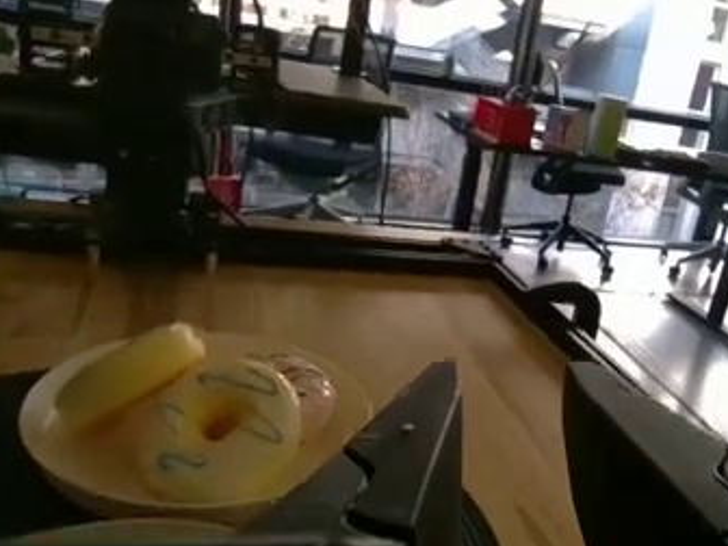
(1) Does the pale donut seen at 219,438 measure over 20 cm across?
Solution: no
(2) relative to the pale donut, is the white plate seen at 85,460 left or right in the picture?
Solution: left
